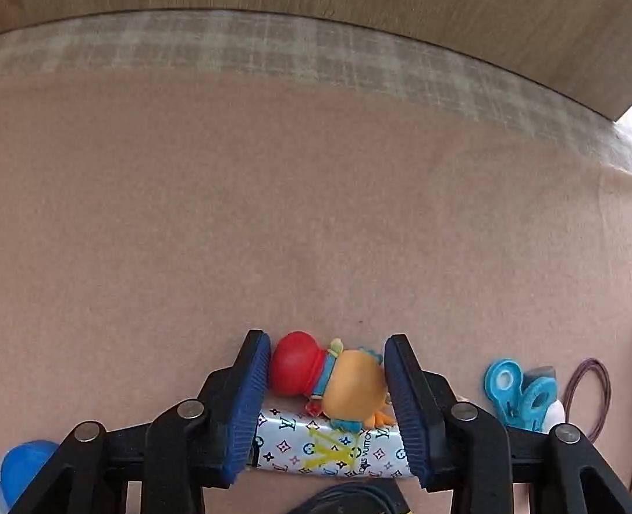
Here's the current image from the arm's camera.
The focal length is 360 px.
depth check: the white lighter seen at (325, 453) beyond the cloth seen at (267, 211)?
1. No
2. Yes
1
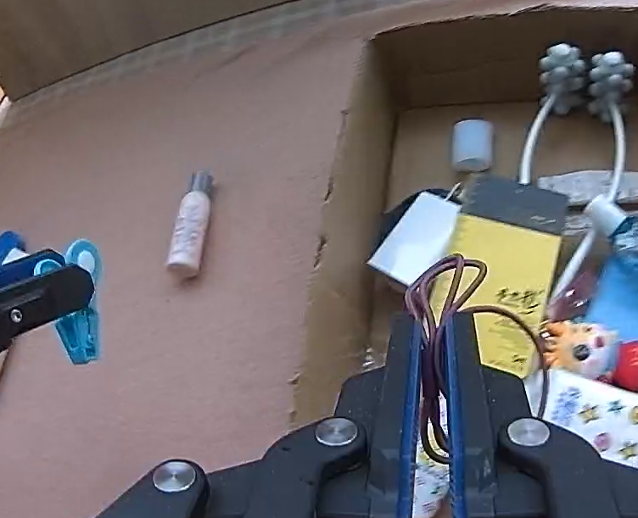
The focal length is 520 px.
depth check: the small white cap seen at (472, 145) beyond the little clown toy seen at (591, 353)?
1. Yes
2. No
1
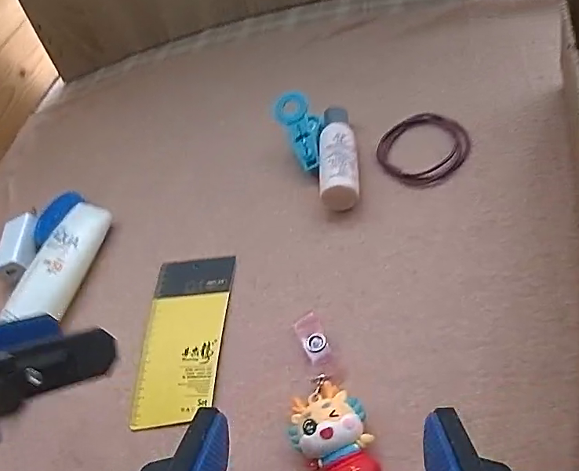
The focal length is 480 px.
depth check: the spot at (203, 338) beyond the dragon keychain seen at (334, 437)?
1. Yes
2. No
1
